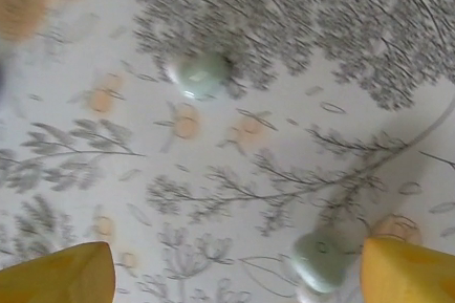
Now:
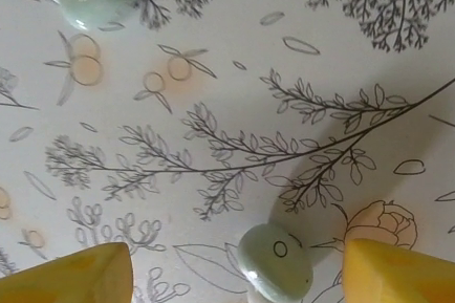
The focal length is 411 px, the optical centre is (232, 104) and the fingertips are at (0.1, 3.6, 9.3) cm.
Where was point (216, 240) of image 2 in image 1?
[273, 252]
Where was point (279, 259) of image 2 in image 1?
[322, 254]
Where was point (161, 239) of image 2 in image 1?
[231, 254]
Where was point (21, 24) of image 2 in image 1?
[142, 97]
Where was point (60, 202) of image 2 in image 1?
[153, 228]
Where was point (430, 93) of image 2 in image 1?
[418, 137]
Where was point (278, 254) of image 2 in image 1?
[321, 250]
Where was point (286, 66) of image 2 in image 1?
[323, 121]
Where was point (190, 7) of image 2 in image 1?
[260, 85]
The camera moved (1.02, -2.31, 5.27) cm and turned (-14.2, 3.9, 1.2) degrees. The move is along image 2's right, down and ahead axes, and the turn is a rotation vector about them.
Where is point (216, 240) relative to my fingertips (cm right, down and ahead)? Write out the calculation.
Match in image 1: (273, 252)
Lens distortion: small
Corrected for the turn = (273, 252) rotated by (14.2, -3.9, -1.2) degrees = (245, 143)
Parallax in y = 143 - 240 = -97 px
Pixels from centre = 143 - 104 = 39 px
Depth = (focal length * move down - pixels from centre * move ahead) / parallax = (411 * (-2.31) - 39 * 5.27) / (-97) = (-949.41 - 205.53) / (-97) = -1154.94 / (-97) = 11.9 cm
Right of the camera = (x - centre x) * depth / focal length = (216 - 232) * 11.9 / 411 = -0.5 cm
Down from the camera = (y - centre y) * depth / focal length = (240 - 104) * 11.9 / 411 = 3.9 cm
Offset = (right, down, depth) - fingertips = (-0.5, 3.9, 11.9) - (0.1, 3.6, 9.3) = (-0.6, 0.3, 2.6) cm
Between the fingers? no
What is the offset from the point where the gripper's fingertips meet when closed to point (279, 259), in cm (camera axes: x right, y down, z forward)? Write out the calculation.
Match in image 1: (322, 254)
Lens distortion: small
Corrected for the turn = (322, 254) rotated by (14.2, -3.9, -1.2) degrees = (291, 144)
Parallax in y = 144 - 259 = -115 px
Pixels from centre = 144 - 104 = 40 px
Depth = (focal length * move down - pixels from centre * move ahead) / parallax = (411 * (-2.31) - 40 * 5.27) / (-115) = (-949.41 - 210.8) / (-115) = -1160.21 / (-115) = 10.1 cm
Right of the camera = (x - centre x) * depth / focal length = (279 - 232) * 10.1 / 411 = 1.2 cm
Down from the camera = (y - centre y) * depth / focal length = (259 - 104) * 10.1 / 411 = 3.8 cm
Offset = (right, down, depth) - fingertips = (1.2, 3.8, 10.1) - (0.1, 3.6, 9.3) = (1.1, 0.2, 0.8) cm
Between the fingers? maybe
